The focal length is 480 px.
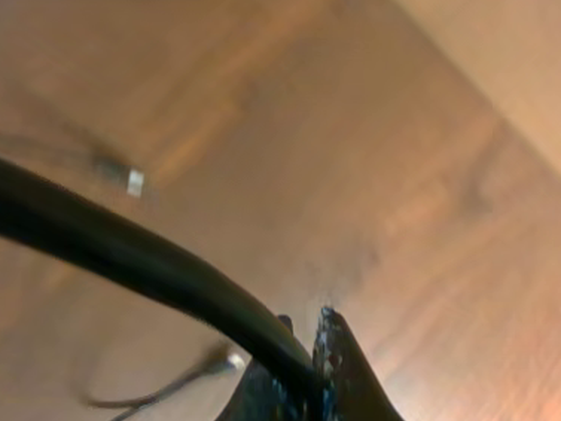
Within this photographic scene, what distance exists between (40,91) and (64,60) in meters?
0.03

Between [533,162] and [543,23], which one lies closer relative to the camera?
[543,23]

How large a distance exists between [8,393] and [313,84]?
13.52 inches

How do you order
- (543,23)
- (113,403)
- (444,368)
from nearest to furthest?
1. (543,23)
2. (113,403)
3. (444,368)

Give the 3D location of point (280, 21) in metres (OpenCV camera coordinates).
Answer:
(0.000, -0.167, 0.421)

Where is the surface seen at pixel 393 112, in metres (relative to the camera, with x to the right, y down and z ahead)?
(0.103, -0.089, 0.431)

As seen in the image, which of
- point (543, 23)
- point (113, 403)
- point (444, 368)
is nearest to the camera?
point (543, 23)

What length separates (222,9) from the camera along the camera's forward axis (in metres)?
0.41

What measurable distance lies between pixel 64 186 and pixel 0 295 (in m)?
0.09

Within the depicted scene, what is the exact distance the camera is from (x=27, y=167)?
0.38 m

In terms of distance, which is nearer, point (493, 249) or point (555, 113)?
point (555, 113)

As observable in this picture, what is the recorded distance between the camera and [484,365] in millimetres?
428

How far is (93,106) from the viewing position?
1.288 feet

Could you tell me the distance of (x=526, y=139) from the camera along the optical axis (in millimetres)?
447

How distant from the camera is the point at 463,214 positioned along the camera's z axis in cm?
43.5

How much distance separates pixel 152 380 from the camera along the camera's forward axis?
386 mm

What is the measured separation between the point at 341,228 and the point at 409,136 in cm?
10.6

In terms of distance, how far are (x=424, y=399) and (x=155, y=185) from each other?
292mm

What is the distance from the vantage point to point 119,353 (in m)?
0.38

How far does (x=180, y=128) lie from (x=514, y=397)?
378 mm

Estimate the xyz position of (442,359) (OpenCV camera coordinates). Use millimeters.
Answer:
(143, 131, 423)

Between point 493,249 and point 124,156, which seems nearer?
point 124,156

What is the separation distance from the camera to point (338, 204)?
0.42 meters
